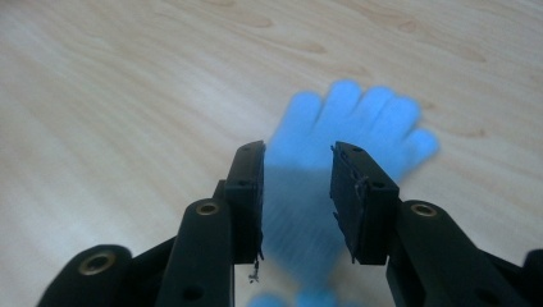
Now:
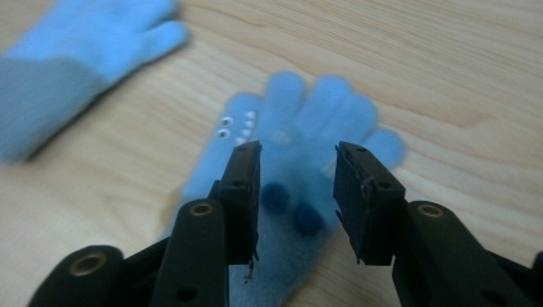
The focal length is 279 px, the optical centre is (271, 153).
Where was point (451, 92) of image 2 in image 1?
hidden
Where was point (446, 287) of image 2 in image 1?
on the gripper
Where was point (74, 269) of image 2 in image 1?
on the gripper
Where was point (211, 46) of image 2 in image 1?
[186, 151]
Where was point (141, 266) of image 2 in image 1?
on the gripper
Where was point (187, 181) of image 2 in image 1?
hidden
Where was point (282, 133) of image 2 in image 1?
hidden
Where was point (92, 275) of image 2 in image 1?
on the gripper
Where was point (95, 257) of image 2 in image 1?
on the gripper
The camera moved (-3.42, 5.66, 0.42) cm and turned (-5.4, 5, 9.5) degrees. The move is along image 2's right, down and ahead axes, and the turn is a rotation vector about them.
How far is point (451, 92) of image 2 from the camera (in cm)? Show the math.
Match in image 1: hidden, so can't triangulate
Depth ≈ 15.0 cm
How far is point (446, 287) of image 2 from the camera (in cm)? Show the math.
Match in image 1: it moves with the camera, so can't triangulate
Depth ≈ 4.8 cm
